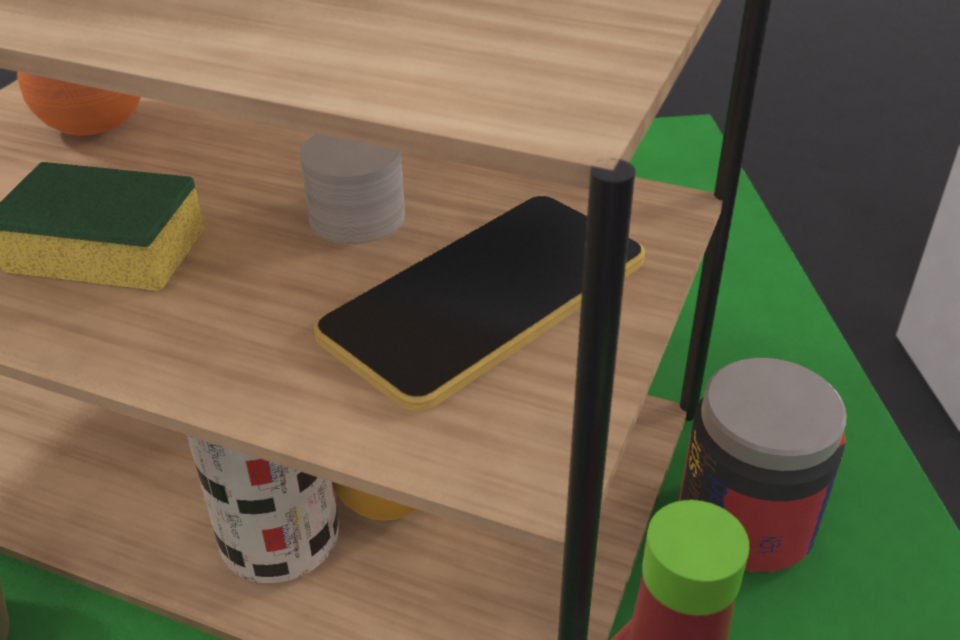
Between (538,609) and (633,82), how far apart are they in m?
0.33

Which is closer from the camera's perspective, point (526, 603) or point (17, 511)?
point (526, 603)

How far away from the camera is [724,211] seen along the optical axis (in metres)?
0.56

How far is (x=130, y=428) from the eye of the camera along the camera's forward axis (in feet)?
2.14

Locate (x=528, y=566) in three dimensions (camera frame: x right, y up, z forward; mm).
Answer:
(27, -138, 566)

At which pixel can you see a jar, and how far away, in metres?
[767, 455], 0.510 metres

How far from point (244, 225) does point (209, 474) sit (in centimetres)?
13.2

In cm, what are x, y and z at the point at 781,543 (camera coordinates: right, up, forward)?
(16.3, -12.1, 54.8)

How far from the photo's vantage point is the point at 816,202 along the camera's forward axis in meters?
2.20

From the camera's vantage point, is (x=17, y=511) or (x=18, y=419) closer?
(x=17, y=511)

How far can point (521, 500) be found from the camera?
39.4 centimetres

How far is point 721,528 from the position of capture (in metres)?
0.31

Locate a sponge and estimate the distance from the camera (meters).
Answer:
[99,225], 0.482 meters

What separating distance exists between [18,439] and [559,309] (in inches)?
15.04

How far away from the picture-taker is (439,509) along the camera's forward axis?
395 millimetres

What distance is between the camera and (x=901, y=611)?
0.55 meters

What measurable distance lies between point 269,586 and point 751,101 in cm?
36.4

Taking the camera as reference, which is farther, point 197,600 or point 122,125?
point 122,125

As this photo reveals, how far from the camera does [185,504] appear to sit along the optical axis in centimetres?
60.3
